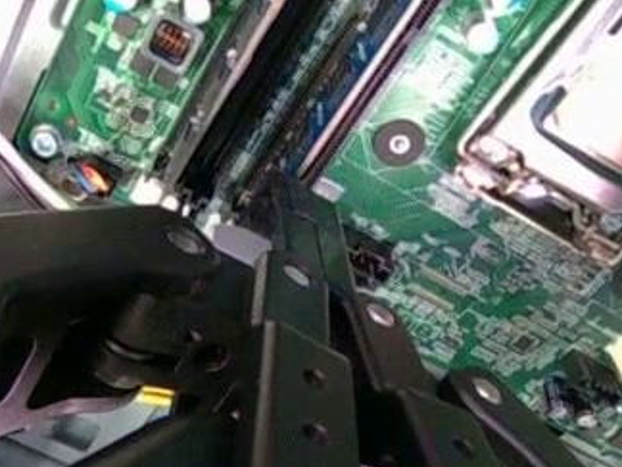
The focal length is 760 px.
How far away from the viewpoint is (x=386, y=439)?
103 mm

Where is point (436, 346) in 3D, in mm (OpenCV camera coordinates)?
(35, 32, 216)

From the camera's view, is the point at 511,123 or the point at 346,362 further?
the point at 511,123

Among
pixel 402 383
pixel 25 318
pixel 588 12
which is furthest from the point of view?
pixel 588 12

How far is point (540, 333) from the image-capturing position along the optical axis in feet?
0.704

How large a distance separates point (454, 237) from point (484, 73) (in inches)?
1.68

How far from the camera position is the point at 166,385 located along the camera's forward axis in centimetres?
11.1

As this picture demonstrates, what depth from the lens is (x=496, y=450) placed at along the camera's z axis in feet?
0.379

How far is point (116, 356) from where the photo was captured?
10.9cm

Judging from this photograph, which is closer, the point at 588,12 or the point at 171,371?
the point at 171,371

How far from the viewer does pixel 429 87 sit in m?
0.179

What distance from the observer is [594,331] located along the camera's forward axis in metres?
0.214

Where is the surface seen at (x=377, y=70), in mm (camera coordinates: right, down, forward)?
(14, -36, 175)

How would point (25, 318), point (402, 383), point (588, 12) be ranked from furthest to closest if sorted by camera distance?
point (588, 12) > point (402, 383) > point (25, 318)

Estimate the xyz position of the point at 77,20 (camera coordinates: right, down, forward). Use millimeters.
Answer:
(-53, -48, 169)

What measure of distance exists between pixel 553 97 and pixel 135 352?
11.3 cm

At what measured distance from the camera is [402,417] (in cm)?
10.1

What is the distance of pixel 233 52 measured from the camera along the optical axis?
0.160 m

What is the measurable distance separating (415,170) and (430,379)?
7.7 centimetres

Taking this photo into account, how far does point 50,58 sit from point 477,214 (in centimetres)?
11.2

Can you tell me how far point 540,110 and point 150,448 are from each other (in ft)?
0.424

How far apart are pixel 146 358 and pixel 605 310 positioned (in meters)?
0.143
